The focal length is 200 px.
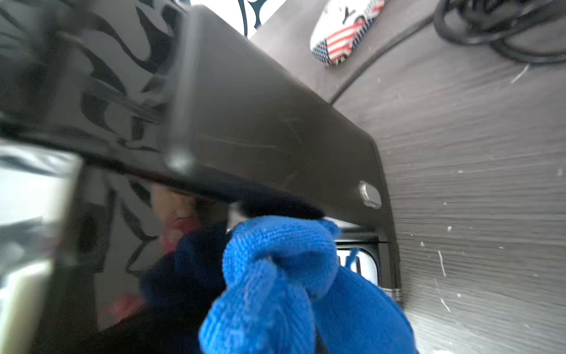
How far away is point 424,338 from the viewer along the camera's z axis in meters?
0.147

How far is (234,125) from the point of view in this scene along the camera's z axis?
92 mm

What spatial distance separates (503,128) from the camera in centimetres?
13.9

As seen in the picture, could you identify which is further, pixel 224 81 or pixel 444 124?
pixel 444 124

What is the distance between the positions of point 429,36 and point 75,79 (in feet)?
0.867

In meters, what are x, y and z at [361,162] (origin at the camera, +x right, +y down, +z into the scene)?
(0.076, -0.013, 0.171)

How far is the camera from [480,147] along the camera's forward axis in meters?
0.146

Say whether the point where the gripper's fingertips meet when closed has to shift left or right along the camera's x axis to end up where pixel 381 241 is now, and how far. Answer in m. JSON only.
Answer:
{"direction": "right", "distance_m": 0.090}

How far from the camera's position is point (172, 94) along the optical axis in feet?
0.275

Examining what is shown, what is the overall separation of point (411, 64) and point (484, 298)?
189 millimetres

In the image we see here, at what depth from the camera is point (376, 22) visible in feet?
0.770

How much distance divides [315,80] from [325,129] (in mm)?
182

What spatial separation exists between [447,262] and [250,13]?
0.594m

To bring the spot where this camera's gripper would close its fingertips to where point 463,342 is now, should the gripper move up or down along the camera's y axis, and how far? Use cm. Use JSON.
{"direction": "down", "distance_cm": 5.1}

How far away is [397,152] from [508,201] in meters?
0.077

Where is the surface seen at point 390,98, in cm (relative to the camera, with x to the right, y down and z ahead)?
(12.1, -7.7, 20.3)

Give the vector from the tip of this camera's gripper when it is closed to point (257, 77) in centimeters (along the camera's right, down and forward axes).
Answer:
(-1.0, -10.4, 1.7)

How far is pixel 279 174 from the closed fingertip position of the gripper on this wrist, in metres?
0.053

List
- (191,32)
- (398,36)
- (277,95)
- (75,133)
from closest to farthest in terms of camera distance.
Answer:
(75,133), (191,32), (277,95), (398,36)

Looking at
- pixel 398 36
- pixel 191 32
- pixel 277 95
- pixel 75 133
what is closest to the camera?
pixel 75 133

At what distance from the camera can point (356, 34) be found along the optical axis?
0.228m

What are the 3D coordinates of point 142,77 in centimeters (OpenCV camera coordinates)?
(-5.5, -4.0, 8.3)

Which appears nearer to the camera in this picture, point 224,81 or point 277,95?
point 224,81

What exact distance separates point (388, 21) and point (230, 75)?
0.228 metres

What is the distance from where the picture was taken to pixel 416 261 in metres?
0.160

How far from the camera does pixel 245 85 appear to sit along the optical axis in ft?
0.342

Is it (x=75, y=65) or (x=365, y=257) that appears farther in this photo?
(x=365, y=257)
